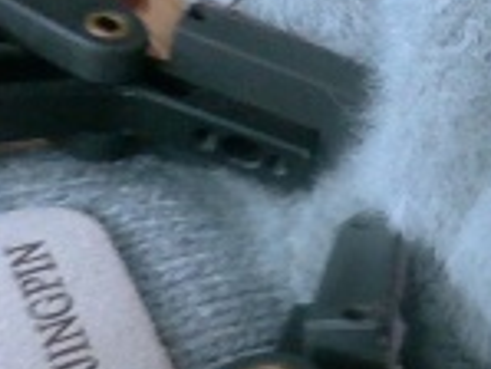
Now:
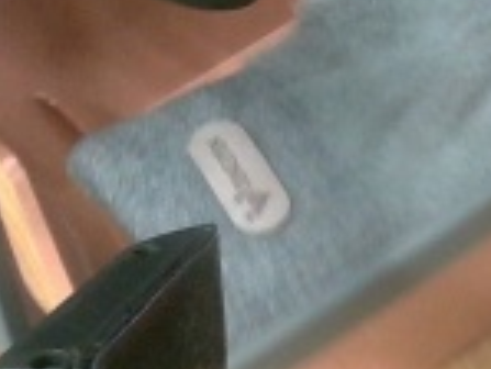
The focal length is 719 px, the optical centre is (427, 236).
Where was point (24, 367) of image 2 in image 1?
on the gripper
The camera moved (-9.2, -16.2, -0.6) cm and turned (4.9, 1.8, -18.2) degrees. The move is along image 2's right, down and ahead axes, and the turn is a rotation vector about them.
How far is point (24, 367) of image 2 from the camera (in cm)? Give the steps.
In image 1: it moves with the camera, so can't triangulate
Depth by eye ~ 6.2 cm
